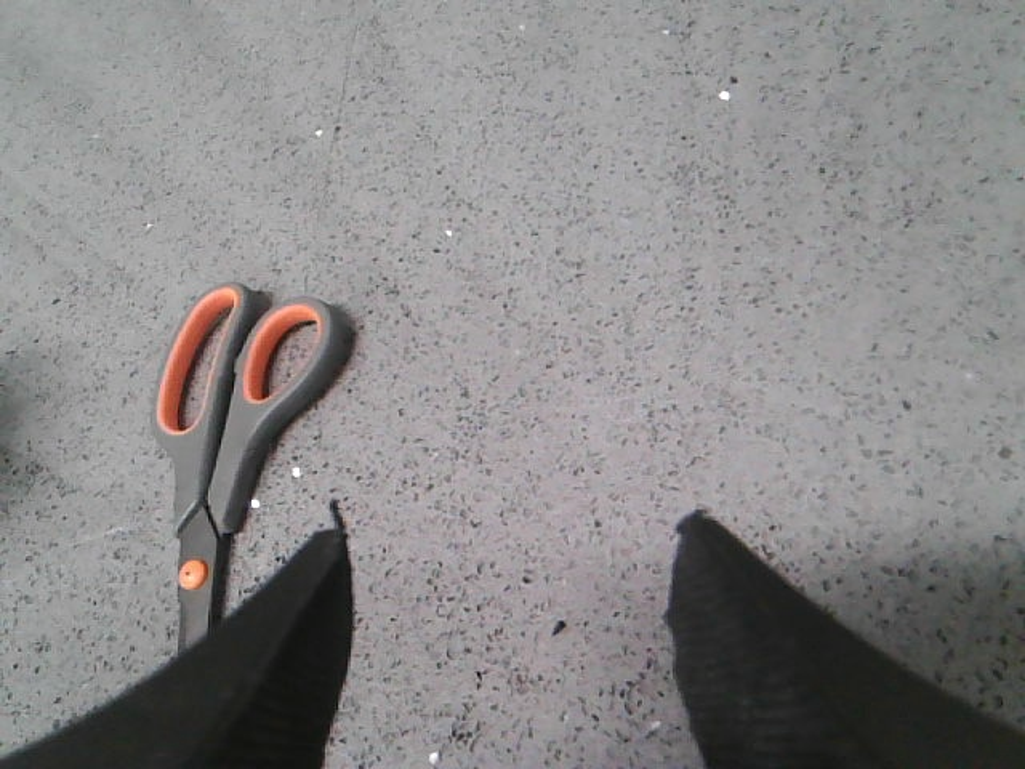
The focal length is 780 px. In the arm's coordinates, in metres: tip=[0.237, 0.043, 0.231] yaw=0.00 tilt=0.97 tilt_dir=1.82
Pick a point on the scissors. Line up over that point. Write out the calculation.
Scissors: pixel (218, 452)
Spot straight below the gripper: (680, 702)
Offset right in the image ≈ -0.153 m
Offset up in the image ≈ 0.096 m
Image right, in the arm's axes = (cos(yaw), sin(yaw)) = (cos(0.00), sin(0.00)) = (1.000, 0.000)
Image up, in the arm's axes = (-sin(yaw), cos(yaw)) = (0.000, 1.000)
Move = offset right * image right + offset up * image up = -0.153 * (1.000, 0.000) + 0.096 * (0.000, 1.000) = (-0.153, 0.096) m
Target = tip + move = (0.237, 0.043) + (-0.153, 0.096) = (0.084, 0.139) m
Distance to move = sqrt((-0.153)^2 + 0.096^2) = 0.181 m
Lined up to begin with (within 0.02 m)? 0.181 >= 0.02, so no
